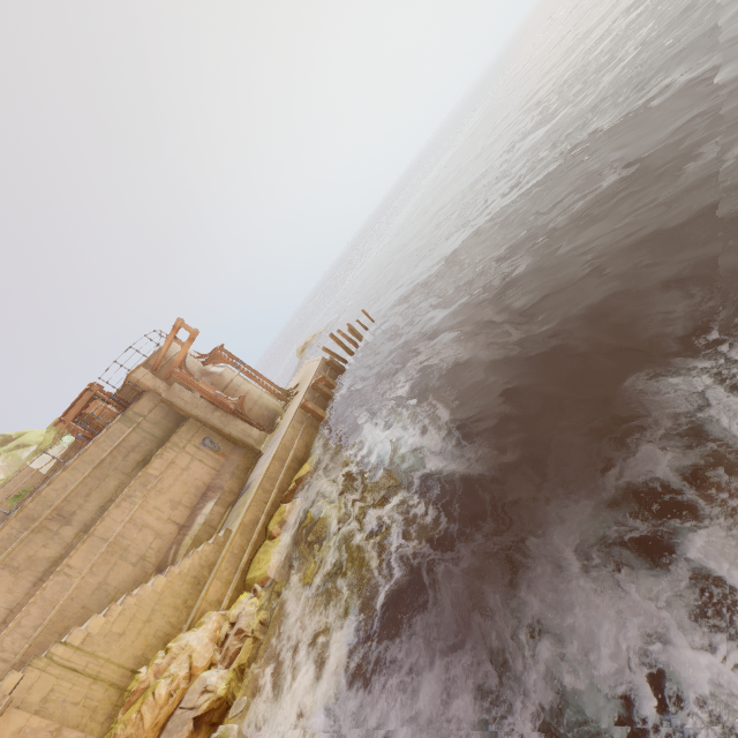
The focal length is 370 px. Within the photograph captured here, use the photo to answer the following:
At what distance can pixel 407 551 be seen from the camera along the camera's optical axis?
7699 millimetres

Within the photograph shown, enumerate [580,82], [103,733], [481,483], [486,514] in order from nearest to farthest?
1. [486,514]
2. [481,483]
3. [103,733]
4. [580,82]

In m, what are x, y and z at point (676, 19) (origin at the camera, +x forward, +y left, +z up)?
(16.56, -13.79, 15.71)

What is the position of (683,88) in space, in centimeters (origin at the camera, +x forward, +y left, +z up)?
(1195, -1018, 910)

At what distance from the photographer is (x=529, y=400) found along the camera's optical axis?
334 inches

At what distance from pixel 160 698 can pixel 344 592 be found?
16.4ft

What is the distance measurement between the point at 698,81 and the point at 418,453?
14386 millimetres

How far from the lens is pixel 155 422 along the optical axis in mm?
16344

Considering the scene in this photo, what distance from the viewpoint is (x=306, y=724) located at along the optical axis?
7.05 m

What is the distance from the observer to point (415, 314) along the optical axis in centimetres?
2083

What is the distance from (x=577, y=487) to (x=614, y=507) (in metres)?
0.71

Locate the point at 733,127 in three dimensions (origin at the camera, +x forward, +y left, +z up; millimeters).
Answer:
(8711, -8616, 5703)

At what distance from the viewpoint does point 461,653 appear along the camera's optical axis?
5.72 meters

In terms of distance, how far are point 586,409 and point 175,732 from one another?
11267 mm

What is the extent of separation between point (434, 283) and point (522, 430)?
15.3 meters

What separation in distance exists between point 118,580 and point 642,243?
18096 mm

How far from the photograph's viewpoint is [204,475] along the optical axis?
1612 centimetres

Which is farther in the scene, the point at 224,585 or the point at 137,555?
the point at 137,555

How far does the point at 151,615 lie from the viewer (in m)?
10.1

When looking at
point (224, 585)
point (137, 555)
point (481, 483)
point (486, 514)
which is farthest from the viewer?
point (137, 555)

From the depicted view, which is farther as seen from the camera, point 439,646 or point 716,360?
point 439,646

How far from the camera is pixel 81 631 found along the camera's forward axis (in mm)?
9047

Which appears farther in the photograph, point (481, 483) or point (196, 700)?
point (196, 700)
